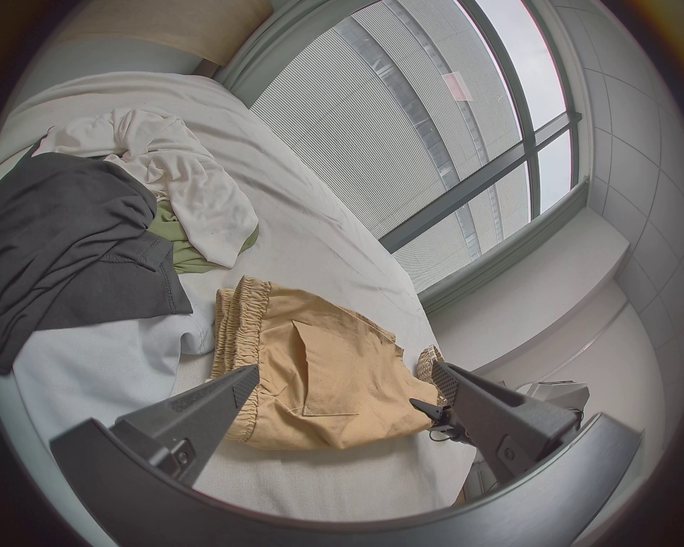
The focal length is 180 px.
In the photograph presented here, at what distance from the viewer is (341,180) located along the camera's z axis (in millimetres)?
1122

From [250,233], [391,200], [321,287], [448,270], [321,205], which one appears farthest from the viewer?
[448,270]

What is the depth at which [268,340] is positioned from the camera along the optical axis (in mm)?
170

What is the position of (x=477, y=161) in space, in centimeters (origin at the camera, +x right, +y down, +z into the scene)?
(104.2, -86.4, 108.4)

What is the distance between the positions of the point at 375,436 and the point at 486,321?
202.0 cm

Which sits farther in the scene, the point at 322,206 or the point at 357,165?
the point at 357,165

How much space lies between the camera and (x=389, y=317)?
0.607 m

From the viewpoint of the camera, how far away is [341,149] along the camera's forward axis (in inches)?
38.85

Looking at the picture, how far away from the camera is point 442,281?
1692 millimetres

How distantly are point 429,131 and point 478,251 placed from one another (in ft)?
4.023

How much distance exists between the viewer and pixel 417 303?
1231 millimetres

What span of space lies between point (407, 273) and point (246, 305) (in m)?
1.648

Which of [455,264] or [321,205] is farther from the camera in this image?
[455,264]

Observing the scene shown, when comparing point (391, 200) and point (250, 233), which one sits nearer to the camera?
point (250, 233)

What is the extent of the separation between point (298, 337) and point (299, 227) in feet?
1.016

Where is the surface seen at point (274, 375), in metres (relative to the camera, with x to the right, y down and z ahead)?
(-0.063, 0.095, 0.154)

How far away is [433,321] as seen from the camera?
6.391 ft

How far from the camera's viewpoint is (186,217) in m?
0.177

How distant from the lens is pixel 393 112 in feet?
2.804

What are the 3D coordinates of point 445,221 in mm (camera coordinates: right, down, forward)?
(832, -420, 1335)

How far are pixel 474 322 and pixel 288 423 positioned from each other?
2.122 m

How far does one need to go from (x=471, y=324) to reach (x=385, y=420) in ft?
6.451

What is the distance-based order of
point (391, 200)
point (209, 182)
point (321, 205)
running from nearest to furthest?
point (209, 182)
point (321, 205)
point (391, 200)
